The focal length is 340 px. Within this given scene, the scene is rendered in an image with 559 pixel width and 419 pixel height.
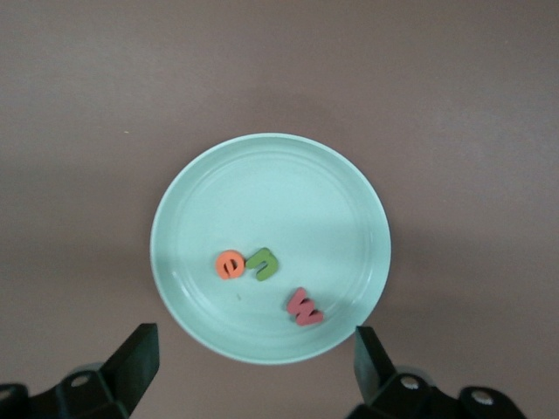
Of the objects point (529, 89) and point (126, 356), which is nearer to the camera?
point (126, 356)

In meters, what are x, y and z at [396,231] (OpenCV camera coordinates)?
(0.104, 0.019, 0.303)

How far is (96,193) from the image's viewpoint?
0.296m

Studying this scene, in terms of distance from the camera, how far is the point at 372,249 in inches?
11.38

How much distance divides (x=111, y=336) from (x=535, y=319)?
40.5 centimetres

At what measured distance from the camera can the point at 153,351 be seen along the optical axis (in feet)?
0.476

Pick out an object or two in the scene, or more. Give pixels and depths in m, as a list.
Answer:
- plate [262,201]: 0.291 m

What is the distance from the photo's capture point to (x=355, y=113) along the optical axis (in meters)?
0.286

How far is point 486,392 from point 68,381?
12.6 cm

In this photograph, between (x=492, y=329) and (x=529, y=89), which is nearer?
(x=529, y=89)

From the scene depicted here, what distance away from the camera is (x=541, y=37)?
0.909ft

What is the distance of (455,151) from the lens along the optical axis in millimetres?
292

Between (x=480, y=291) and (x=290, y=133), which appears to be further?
(x=480, y=291)

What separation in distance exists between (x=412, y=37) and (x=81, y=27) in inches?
10.68

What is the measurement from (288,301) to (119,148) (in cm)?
20.1

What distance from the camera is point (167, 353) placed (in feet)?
1.061

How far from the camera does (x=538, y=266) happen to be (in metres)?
0.310

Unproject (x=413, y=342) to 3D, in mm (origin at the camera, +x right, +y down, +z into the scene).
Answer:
(126, 126, 322)
